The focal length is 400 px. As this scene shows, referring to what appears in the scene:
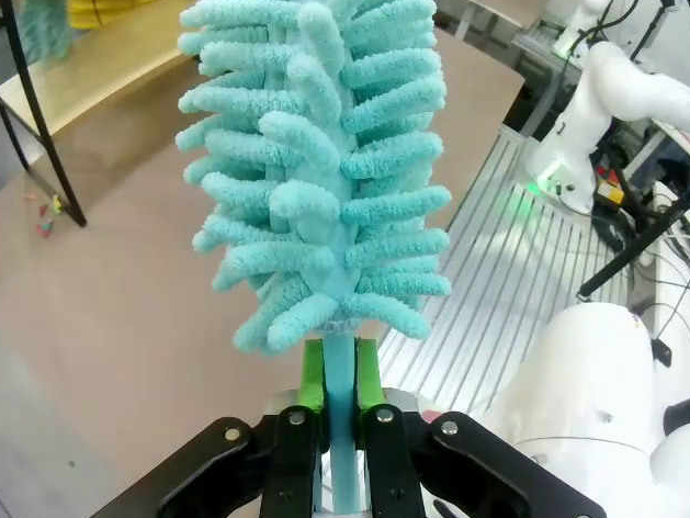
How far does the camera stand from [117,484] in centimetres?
32.4

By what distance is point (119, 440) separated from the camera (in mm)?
350

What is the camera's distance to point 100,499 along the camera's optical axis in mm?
309

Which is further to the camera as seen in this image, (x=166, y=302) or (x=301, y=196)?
(x=166, y=302)

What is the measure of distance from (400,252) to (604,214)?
108.0 centimetres

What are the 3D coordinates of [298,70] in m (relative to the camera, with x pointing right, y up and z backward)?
(-0.011, 0.045, -0.087)

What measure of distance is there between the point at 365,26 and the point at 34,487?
1.656ft

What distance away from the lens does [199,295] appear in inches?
18.39

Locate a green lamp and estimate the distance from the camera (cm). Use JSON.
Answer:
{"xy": [531, 191], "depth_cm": 91.7}

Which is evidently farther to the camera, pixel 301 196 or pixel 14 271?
pixel 14 271

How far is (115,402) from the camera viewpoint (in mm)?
371

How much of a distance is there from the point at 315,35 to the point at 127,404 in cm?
42.7

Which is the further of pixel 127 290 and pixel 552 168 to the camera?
pixel 552 168

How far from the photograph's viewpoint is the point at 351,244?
0.116 meters

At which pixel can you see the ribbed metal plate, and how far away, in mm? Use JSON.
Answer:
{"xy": [487, 282], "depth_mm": 723}

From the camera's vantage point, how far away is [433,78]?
0.098m

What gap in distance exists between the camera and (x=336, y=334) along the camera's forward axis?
12.5cm

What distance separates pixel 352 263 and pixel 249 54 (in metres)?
0.065

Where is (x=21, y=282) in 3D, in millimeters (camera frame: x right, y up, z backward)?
(-427, -29, -403)
